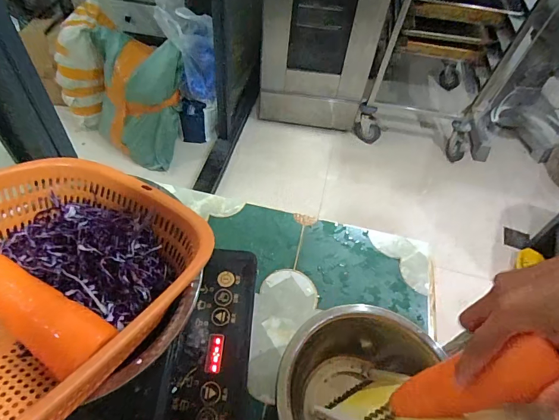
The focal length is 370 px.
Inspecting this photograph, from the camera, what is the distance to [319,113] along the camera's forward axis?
1.861 metres

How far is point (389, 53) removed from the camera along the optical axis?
1589mm

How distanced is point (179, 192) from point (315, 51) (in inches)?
51.59

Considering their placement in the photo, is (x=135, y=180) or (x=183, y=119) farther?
(x=183, y=119)

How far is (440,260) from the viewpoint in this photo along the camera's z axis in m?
1.616

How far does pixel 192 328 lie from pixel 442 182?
67.33 inches

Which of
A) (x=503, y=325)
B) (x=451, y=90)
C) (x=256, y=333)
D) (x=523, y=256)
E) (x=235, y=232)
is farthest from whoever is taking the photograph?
(x=451, y=90)

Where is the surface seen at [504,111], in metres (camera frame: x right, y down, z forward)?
(1.070, -0.472, 1.826)

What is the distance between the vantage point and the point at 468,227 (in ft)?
5.566

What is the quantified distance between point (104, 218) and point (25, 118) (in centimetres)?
24.8

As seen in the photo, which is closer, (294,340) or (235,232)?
(294,340)

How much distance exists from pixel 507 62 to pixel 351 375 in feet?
5.223

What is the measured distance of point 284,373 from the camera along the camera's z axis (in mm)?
411

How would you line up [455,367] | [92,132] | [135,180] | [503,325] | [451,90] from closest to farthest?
1. [503,325]
2. [455,367]
3. [135,180]
4. [92,132]
5. [451,90]

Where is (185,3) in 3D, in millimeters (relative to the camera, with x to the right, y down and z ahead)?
(-514, -1124, 1937)

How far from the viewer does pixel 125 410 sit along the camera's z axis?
38.6 centimetres

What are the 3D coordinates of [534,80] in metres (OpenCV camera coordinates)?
(1.136, -0.581, 1.718)

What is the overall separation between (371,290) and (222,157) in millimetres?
1382

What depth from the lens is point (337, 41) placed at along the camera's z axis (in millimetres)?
1686

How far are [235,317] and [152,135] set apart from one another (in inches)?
51.67

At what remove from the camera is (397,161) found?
75.21 inches

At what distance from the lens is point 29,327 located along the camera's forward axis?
29.2 cm

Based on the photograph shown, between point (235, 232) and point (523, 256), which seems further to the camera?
point (523, 256)
